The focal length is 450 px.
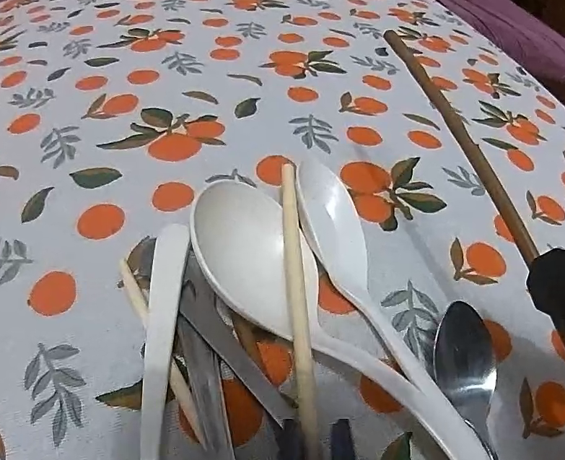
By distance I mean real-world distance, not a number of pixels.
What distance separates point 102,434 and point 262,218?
9.7cm

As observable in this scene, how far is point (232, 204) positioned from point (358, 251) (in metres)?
0.06

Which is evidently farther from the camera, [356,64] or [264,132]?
[356,64]

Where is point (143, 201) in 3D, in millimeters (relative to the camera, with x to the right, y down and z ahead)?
(-63, -15, 197)

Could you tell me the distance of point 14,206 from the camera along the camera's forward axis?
0.19 m

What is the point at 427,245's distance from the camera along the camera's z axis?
19.9 cm

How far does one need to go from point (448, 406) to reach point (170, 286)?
108mm

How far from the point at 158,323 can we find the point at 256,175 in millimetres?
95

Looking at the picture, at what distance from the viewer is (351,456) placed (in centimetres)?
9.6

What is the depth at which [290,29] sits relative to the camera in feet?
1.15

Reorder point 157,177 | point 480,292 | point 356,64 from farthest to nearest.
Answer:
point 356,64 > point 157,177 > point 480,292

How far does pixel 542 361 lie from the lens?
163 mm

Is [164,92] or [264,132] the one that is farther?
[164,92]

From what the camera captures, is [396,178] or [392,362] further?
[396,178]

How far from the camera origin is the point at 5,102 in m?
0.25

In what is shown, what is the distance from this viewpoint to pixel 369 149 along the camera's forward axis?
243mm

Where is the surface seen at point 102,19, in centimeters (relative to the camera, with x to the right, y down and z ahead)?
(-16.2, -19.8, 35.0)

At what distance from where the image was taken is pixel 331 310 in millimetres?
168

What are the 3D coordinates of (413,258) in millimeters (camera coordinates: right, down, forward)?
(58, 12, 192)

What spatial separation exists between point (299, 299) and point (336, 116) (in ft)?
0.48

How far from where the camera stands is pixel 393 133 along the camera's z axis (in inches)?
10.16

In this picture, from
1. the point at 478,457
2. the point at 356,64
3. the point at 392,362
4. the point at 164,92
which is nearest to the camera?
the point at 478,457
